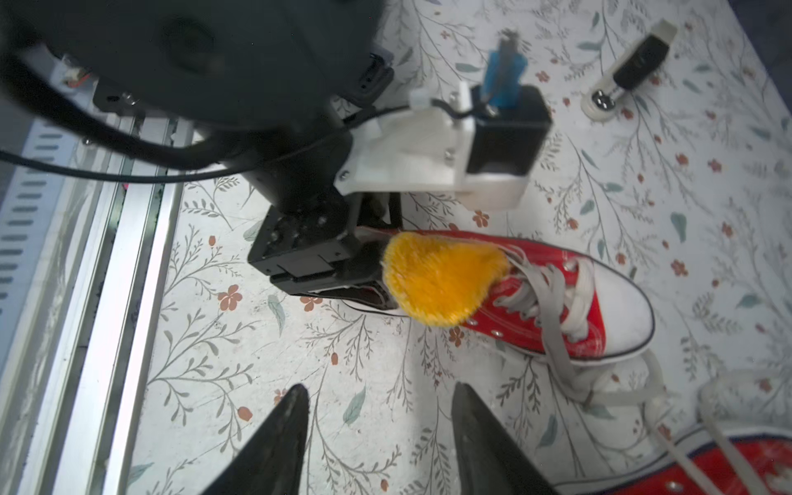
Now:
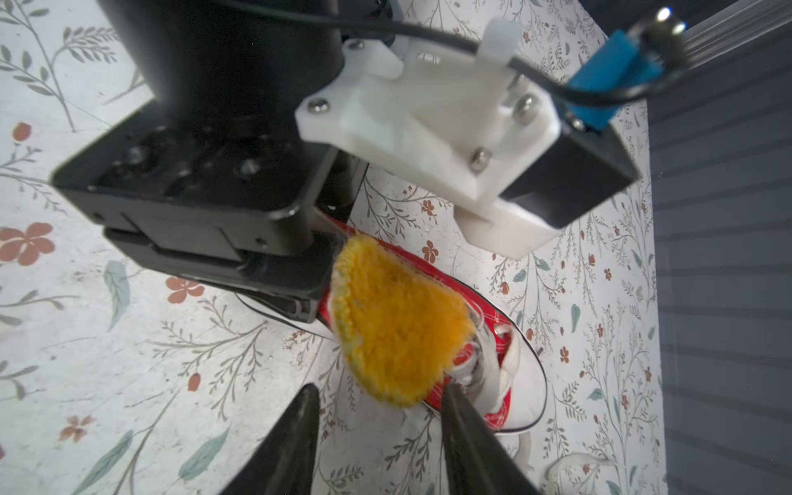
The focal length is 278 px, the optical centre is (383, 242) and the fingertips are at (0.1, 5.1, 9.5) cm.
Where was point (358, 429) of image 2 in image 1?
[463, 375]
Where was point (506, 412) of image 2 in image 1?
[602, 336]
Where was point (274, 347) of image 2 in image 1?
[378, 325]
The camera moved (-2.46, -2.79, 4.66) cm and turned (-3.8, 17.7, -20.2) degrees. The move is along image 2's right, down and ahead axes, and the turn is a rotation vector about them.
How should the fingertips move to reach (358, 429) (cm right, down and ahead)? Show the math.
Same point in image 1: (463, 375)
Lens distortion: small
Without the rotation = (463, 375) rotated by (3.8, -17.7, 20.2) degrees = (331, 355)
Shift in y = 355 − 429 = -74 px
Pixels from centre = 355 − 242 = 113 px
Depth = (focal length × move down − pixels from centre × move ahead) / shift = (278 × (-2.79) − 113 × 4.66) / (-74) = (-775.62 − 526.58) / (-74) = -1302.2 / (-74) = 17.6 cm
Right of the camera ≈ -1.6 cm
Down from the camera ≈ 11.1 cm
Offset = (right, down, depth) − fingertips = (-1.6, 11.1, 17.6) − (0.1, 5.1, 9.5) = (-1.7, 6.0, 8.1) cm
Between the fingers? no
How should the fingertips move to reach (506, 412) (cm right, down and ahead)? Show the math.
Same point in image 1: (602, 336)
Lens distortion: small, but non-square pixels can throw off triangulation
Depth ≈ 20.9 cm
Right of the camera ≈ 9.3 cm
Down from the camera ≈ 11.9 cm
Offset = (right, down, depth) − fingertips = (9.3, 11.9, 20.9) − (0.1, 5.1, 9.5) = (9.2, 6.8, 11.4) cm
Between the fingers? no
